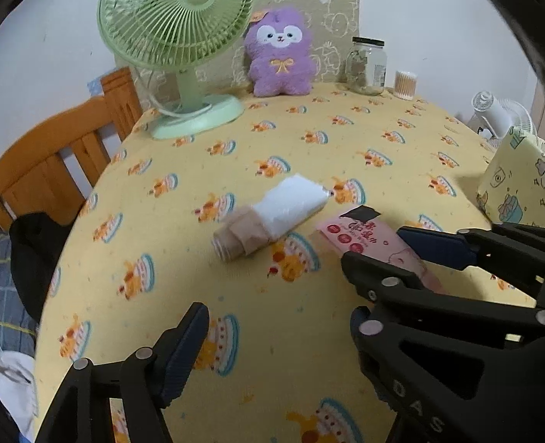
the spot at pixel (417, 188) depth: 8.2 in
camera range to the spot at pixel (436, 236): 4.3 in
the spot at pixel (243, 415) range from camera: 3.5 in
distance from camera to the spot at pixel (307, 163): 9.6 in
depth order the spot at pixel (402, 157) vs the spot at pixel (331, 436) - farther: the spot at pixel (402, 157)
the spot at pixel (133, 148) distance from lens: 13.0 in
